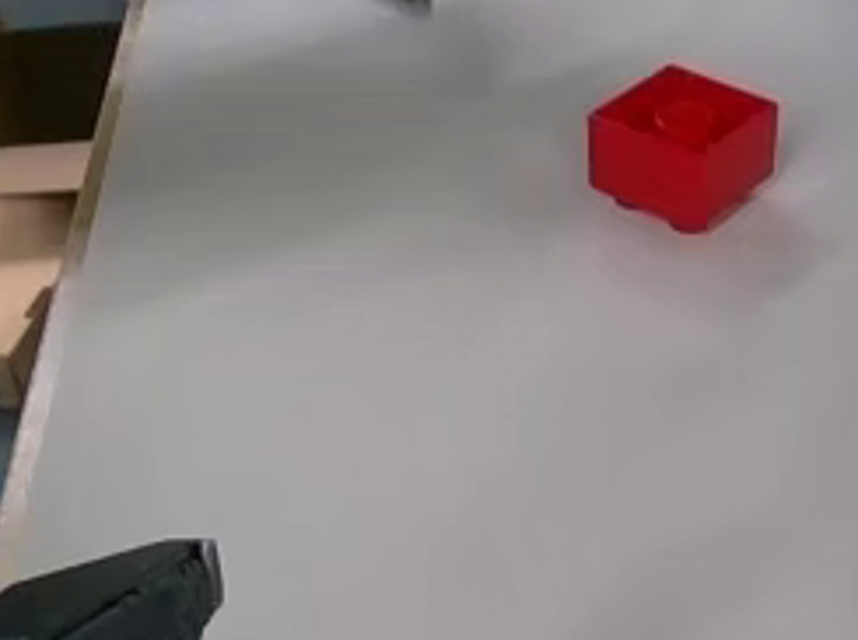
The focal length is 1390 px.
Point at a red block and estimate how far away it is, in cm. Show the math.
Position in the image: (677, 145)
Endpoints: (597, 109), (760, 181)
Apparent size = √((760 − 597)² + (181 − 109)²) = 178 px
Physical size ≈ 3.9 cm
Depth = focal length × physical size ÷ apparent size = 1390 × 3.9 ÷ 178 = 30.5 cm
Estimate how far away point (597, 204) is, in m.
0.31
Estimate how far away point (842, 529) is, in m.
0.24
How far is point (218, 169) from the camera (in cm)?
31.9
